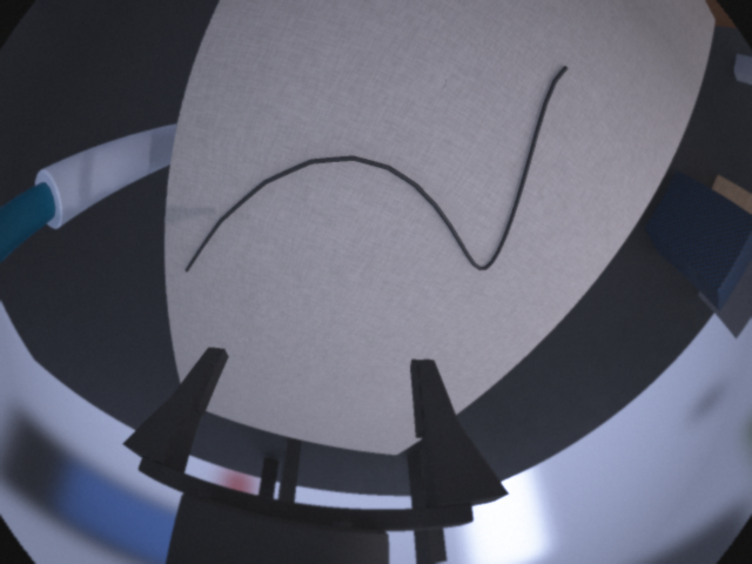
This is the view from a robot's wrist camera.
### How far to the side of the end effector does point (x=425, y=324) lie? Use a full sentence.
Compared with the fingertips, point (x=425, y=324) sits off to the side by 8.1 centimeters to the right.

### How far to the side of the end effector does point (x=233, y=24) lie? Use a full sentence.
Compared with the fingertips, point (x=233, y=24) sits off to the side by 9.3 centimeters to the left.

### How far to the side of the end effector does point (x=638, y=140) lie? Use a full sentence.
Compared with the fingertips, point (x=638, y=140) sits off to the side by 31.7 centimeters to the right.

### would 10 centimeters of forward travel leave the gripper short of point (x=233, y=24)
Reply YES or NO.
YES

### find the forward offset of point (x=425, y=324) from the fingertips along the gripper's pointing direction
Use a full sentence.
The axial distance from the jaws to point (x=425, y=324) is 16.7 centimeters.

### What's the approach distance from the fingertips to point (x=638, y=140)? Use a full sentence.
Looking down the gripper's axis, the fingertips are behind point (x=638, y=140) by 17.7 centimeters.

